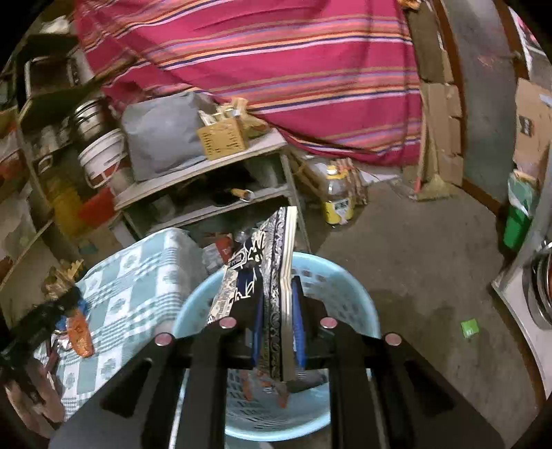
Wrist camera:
Measure the spot at x=424, y=83 to the spot at x=264, y=84, straight line. Give it in centimetres. Answer: 104.7
Which is at a greater distance from the camera, the light blue basket at x=345, y=294 or the spot at x=318, y=322? Answer absent if you can't see it. Answer: light blue basket at x=345, y=294
